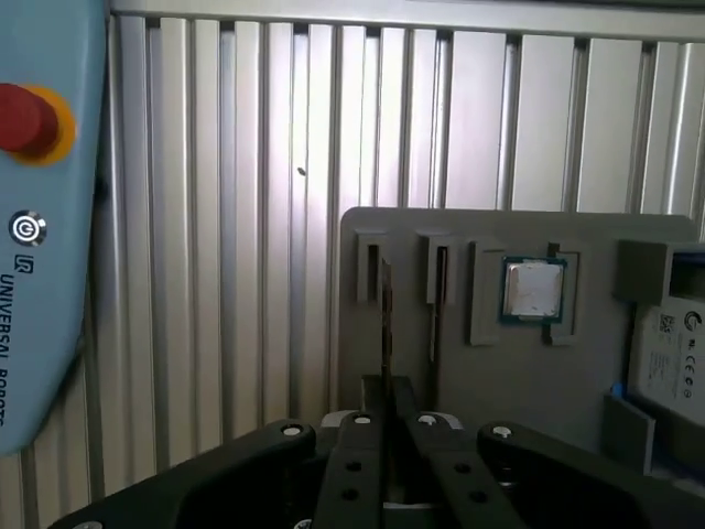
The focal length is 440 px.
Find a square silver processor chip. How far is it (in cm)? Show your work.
Location: (532, 281)
Endpoints: (531, 319), (535, 260)
Span in the image = sqrt((535 - 531)^2 + (319 - 260)^2) = 59 px
Real span ≈ 3.3 cm
Depth = focal length * real span / span in the image = 440 * 3.3 / 59 = 24.6 cm
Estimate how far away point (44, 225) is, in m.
0.210
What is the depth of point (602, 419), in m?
0.260
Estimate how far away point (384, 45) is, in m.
0.239
